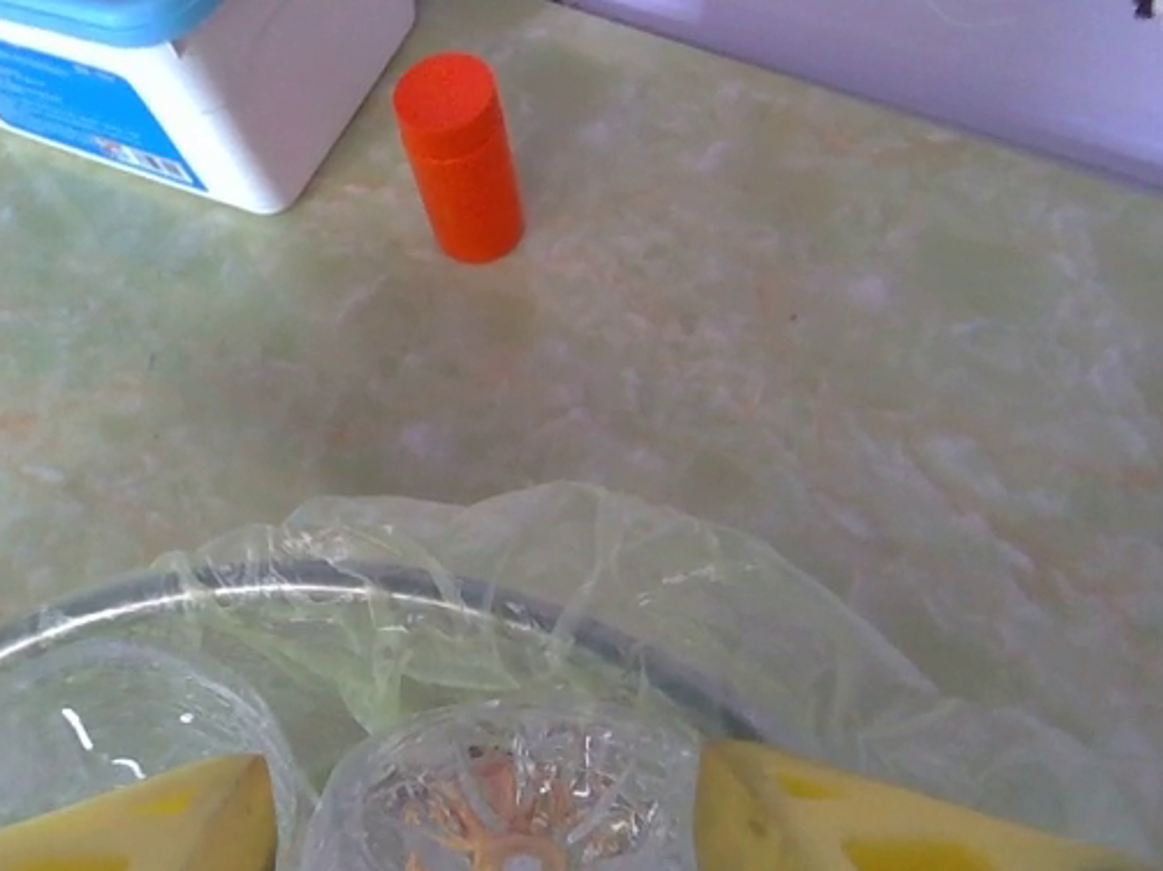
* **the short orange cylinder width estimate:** 4.9 cm
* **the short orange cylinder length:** 11.4 cm
